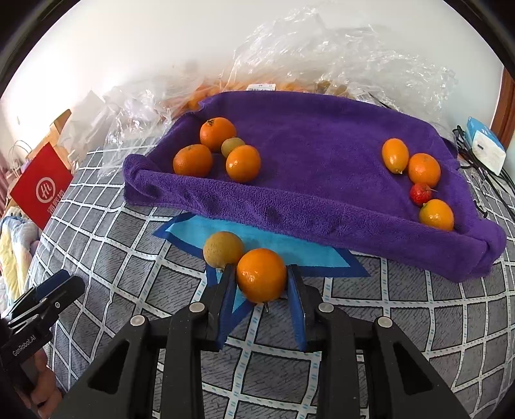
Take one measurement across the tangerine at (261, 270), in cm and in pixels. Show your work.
Actual size ≈ 3.2 cm
Edges: (261, 248), (261, 302)
Size in the image = 302 - 248 = 54 px
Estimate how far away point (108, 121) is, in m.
0.369
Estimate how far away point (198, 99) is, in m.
0.306
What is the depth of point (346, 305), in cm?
11.1
